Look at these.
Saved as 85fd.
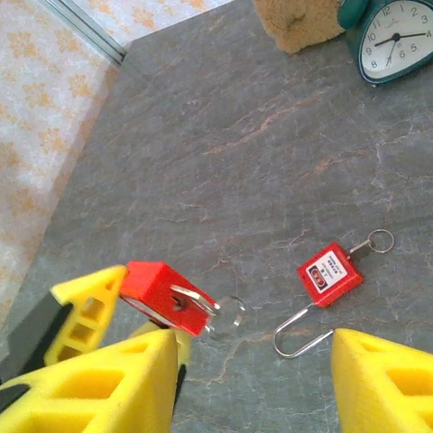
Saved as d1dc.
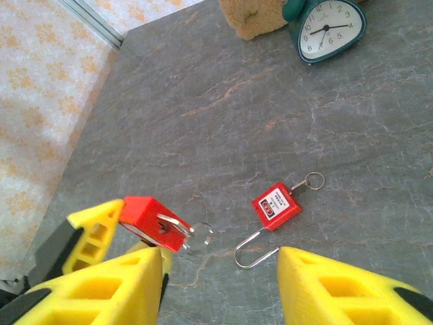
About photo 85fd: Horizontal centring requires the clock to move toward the left.
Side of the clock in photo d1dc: right.
